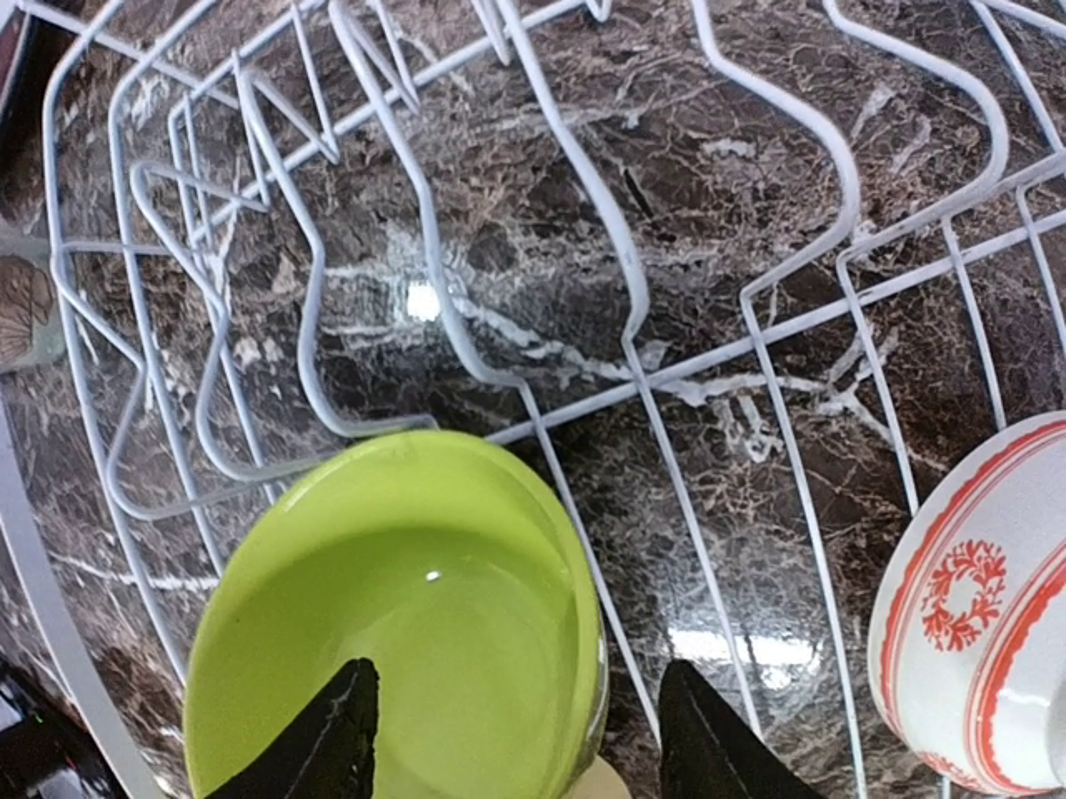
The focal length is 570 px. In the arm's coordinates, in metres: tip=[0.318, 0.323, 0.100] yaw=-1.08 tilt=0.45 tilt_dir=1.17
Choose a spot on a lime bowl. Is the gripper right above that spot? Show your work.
Lime bowl: at (400, 633)
Where the gripper would land: (600, 539)
Offset right in the image ≈ -0.054 m
Offset up in the image ≈ -0.025 m
Image right, in the arm's axes = (cos(yaw), sin(yaw)) = (cos(-1.08), sin(-1.08)) = (0.471, -0.882)
Image up, in the arm's axes = (-sin(yaw), cos(yaw)) = (0.882, 0.471)
Move = offset right × image right + offset up × image up = -0.054 × (0.471, -0.882) + (-0.025) × (0.882, 0.471) = (-0.047, 0.036) m
Goal = tip + move = (0.318, 0.323) + (-0.047, 0.036) = (0.271, 0.359) m
Distance to move = √((-0.047)² + 0.036²) = 0.059 m
Lined up (within 0.02 m)? 0.059 ≥ 0.02, so no
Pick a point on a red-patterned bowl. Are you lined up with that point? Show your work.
Red-patterned bowl: at (975, 616)
Where the gripper would land: (600, 539)
Offset right in the image ≈ 0.094 m
Offset up in the image ≈ 0.006 m, ignoring height (the point only appears below the landing spot because of the viewpoint)
Image right, in the arm's axes = (cos(yaw), sin(yaw)) = (cos(-1.08), sin(-1.08)) = (0.471, -0.882)
Image up, in the arm's axes = (-sin(yaw), cos(yaw)) = (0.882, 0.471)
Move = offset right × image right + offset up × image up = 0.094 × (0.471, -0.882) + 0.006 × (0.882, 0.471) = (0.050, -0.080) m
Goal = tip + move = (0.318, 0.323) + (0.050, -0.080) = (0.368, 0.243) m
Distance to move = √(0.050² + (-0.080)²) = 0.094 m
Lined up (within 0.02 m)? 0.094 ≥ 0.02, so no
